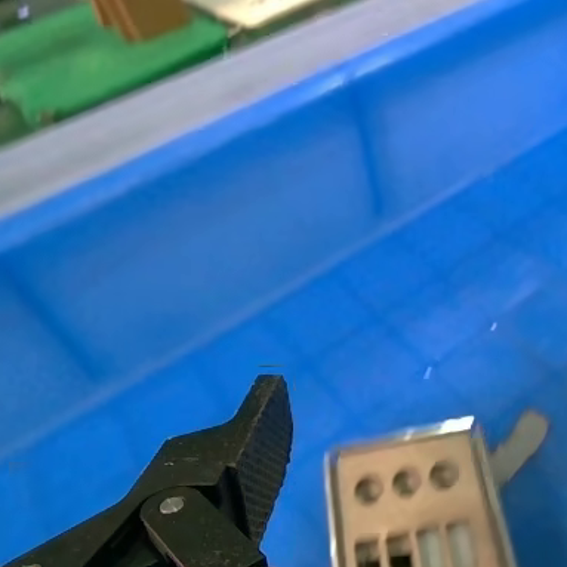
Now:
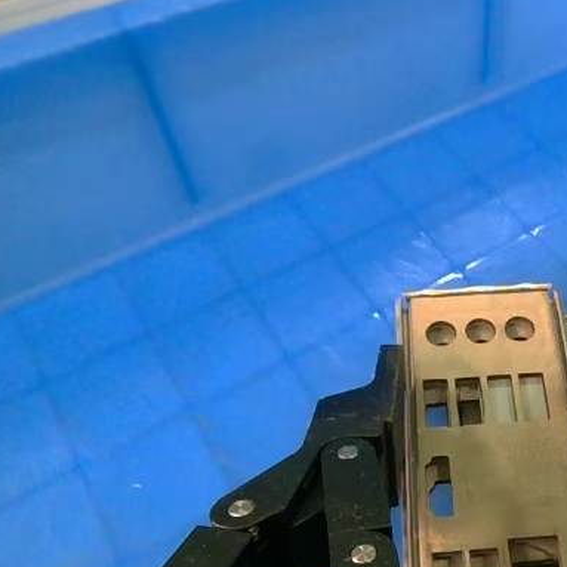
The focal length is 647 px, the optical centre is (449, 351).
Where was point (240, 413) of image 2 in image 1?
out of view
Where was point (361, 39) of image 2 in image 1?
[242, 203]
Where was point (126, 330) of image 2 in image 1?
[30, 517]
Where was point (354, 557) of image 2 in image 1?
on the gripper
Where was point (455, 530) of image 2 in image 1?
out of view
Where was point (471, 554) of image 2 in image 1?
out of view
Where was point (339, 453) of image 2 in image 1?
on the gripper
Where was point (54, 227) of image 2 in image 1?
out of view
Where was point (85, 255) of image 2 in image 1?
out of view
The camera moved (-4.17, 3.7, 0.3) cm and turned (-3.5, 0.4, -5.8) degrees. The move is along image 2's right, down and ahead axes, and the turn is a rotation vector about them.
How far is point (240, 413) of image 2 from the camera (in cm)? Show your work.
Match in image 1: out of view, so can't triangulate
Depth ≈ 20.7 cm
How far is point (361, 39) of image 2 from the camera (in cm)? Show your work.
Match in image 1: (242, 203)
Lens distortion: small
Without the rotation = (242, 203) rotated by (3.5, -0.4, 5.8) degrees = (252, 140)
Parallax in x = 252 - 361 = -109 px
Pixels from centre = 252 - 449 = -197 px
Depth = (focal length * move right - pixels from centre * move ahead) / parallax = (647 * (-4.17) - (-197) * 0.3) / (-109) = (-2697.99 - (-59.1)) / (-109) = -2638.89 / (-109) = 24.2 cm
